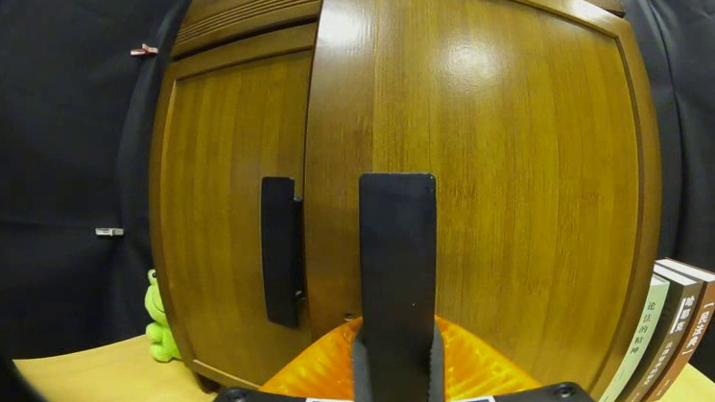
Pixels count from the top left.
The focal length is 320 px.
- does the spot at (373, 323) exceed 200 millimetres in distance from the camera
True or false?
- False
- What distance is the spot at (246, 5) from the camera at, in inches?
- I'd say 11.8 inches.
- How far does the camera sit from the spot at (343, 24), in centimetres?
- It's roughly 14.7 centimetres from the lens.
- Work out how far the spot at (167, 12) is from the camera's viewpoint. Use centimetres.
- Its depth is about 87.1 centimetres.
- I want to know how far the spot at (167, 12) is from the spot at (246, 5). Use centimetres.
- Somewhere around 106.2 centimetres.
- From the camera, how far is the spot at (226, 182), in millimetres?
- It's 303 millimetres away.
